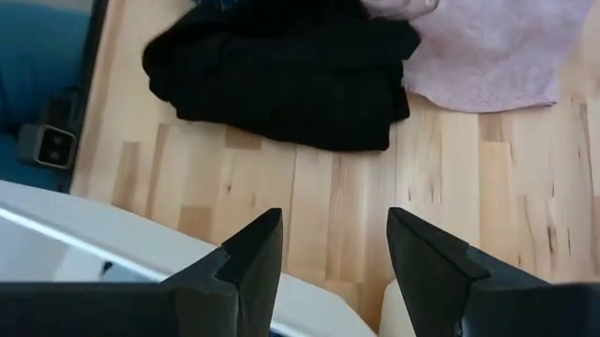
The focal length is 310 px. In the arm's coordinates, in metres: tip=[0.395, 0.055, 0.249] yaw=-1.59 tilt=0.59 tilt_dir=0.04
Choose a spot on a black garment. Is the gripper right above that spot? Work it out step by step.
Black garment: pixel (282, 75)
Going straight down, the gripper lands at: (322, 236)
Offset right in the picture: about -0.039 m
Offset up in the picture: about 0.157 m
Picture right, in the arm's axes = (cos(yaw), sin(yaw)) = (cos(-1.59), sin(-1.59)) = (-0.019, -1.000)
Picture up, in the arm's axes = (-sin(yaw), cos(yaw)) = (1.000, -0.019)
Move = offset right * picture right + offset up * picture up = -0.039 * (-0.019, -1.000) + 0.157 * (1.000, -0.019) = (0.158, 0.036) m
Target = tip + move = (0.395, 0.055) + (0.158, 0.036) = (0.553, 0.091) m
Length of the move = sqrt(0.158^2 + 0.036^2) = 0.162 m
Lined up (within 0.02 m)? 0.162 >= 0.02, so no
